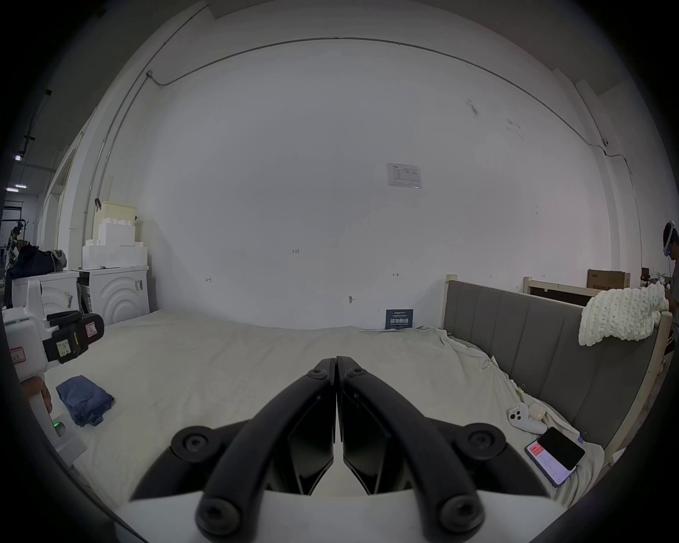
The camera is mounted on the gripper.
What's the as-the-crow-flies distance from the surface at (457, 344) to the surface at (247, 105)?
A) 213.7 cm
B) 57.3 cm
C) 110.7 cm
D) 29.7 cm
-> A
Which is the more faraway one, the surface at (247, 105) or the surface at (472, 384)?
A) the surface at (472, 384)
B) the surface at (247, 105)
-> B
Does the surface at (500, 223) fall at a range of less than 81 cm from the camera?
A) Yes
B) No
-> B
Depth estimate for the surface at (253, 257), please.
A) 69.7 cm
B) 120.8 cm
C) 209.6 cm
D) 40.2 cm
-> B
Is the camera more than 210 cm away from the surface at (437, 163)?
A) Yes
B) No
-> B
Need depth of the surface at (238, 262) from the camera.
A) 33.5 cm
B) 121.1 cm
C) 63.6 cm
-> B
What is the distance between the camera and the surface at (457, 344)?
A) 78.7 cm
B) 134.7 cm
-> A
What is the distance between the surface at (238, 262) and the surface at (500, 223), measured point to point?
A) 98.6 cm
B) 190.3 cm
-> B
